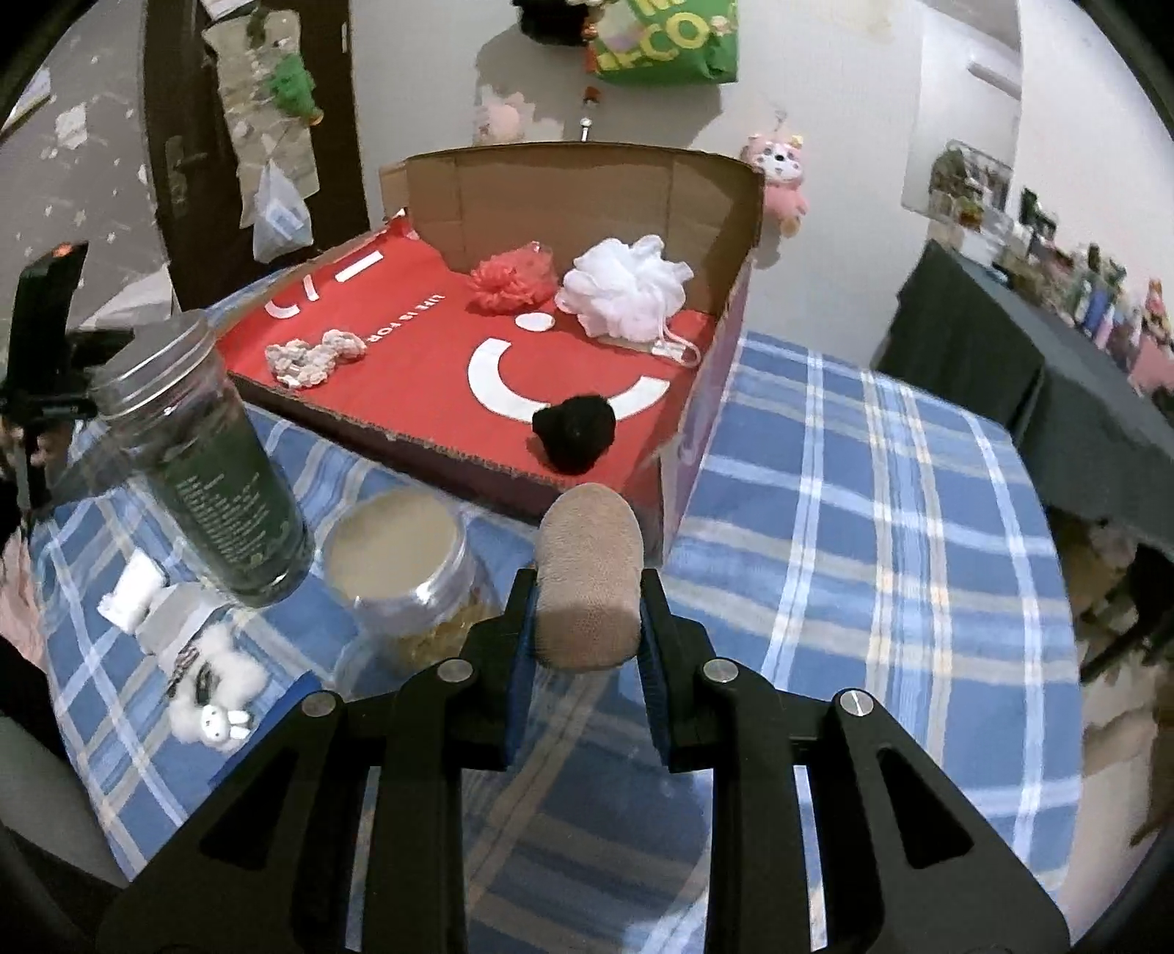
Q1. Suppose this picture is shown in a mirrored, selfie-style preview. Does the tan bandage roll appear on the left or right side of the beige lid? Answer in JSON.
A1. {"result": "left"}

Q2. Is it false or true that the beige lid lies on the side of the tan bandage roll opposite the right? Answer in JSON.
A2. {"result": "true"}

